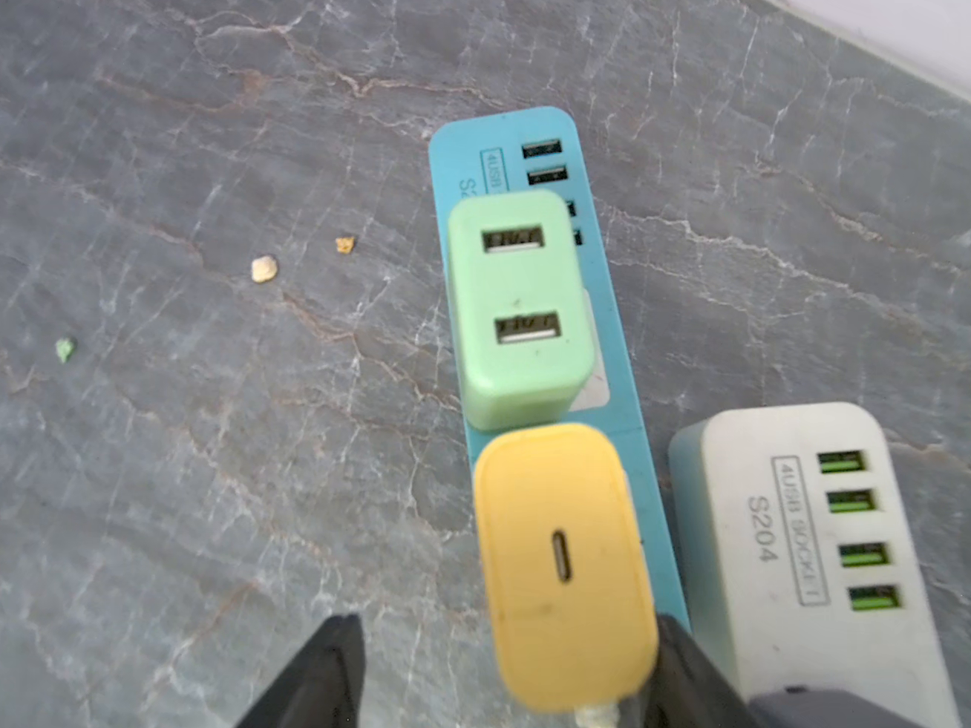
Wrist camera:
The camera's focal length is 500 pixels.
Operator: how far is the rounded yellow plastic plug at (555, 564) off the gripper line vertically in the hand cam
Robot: Up: 26mm.
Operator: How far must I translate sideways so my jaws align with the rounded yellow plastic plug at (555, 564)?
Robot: Right: 10mm.
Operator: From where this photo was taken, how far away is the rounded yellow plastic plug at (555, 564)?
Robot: 79mm.
